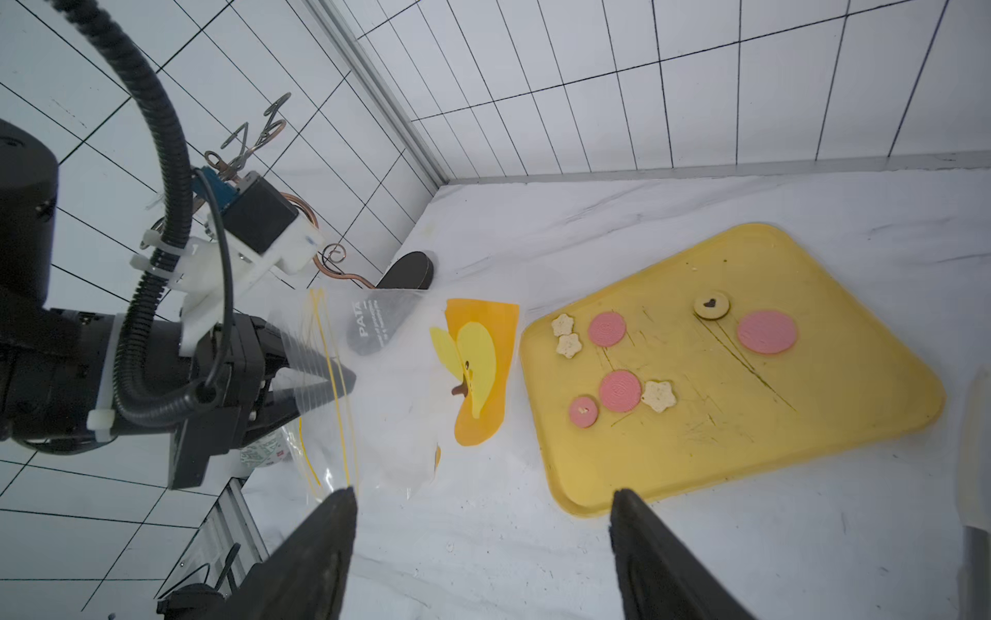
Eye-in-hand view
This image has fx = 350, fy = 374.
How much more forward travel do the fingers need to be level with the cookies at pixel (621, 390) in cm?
about 23.3 centimeters
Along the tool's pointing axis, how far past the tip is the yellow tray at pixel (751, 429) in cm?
about 16.4 centimeters
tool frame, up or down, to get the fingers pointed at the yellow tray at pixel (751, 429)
down
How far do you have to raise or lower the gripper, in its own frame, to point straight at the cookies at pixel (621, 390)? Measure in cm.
down by 14.8 centimeters
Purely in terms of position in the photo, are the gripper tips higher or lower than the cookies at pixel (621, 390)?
lower
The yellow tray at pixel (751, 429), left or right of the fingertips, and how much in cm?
right by 23.1 centimeters
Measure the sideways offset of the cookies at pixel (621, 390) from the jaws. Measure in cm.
right by 14.5 centimeters
